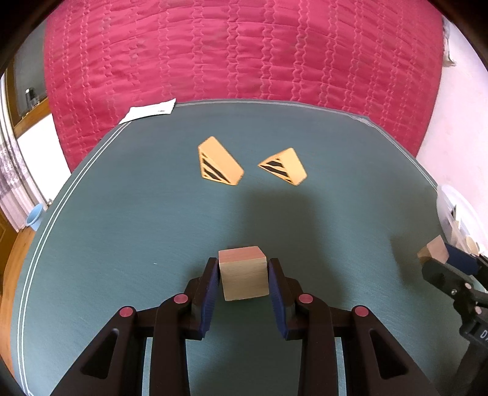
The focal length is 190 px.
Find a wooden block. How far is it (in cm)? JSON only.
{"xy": [219, 167], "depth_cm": 20.0}
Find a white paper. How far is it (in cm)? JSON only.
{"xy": [165, 107], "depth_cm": 40.6}
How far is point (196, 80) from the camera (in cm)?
43.3
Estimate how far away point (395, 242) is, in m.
0.164
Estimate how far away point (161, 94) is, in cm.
44.4
